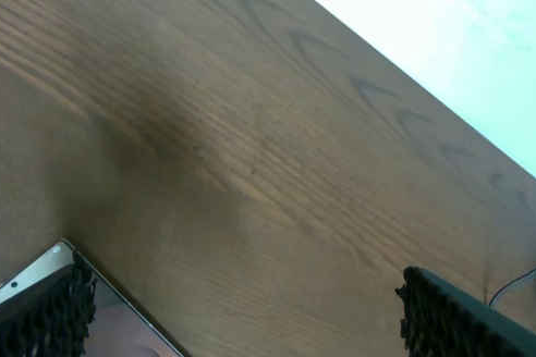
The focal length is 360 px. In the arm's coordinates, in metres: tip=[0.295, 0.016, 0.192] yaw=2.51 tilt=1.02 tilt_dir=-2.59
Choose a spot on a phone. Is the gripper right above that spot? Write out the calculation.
Phone: at (126, 334)
Going straight down, the gripper lands at: (107, 313)
Offset right in the image ≈ 0.016 m
Offset up in the image ≈ -0.013 m
Image right, in the arm's axes = (cos(yaw), sin(yaw)) = (cos(2.51), sin(2.51)) = (-0.807, 0.590)
Image up, in the arm's axes = (-sin(yaw), cos(yaw)) = (-0.590, -0.807)
Move = offset right × image right + offset up × image up = 0.016 × (-0.807, 0.590) + (-0.013) × (-0.590, -0.807) = (-0.005, 0.020) m
Goal = tip + move = (0.295, 0.016) + (-0.005, 0.020) = (0.290, 0.036) m
Distance to move = √((-0.005)² + 0.020²) = 0.021 m
Lined up (within 0.02 m)? 0.021 ≥ 0.02, so no
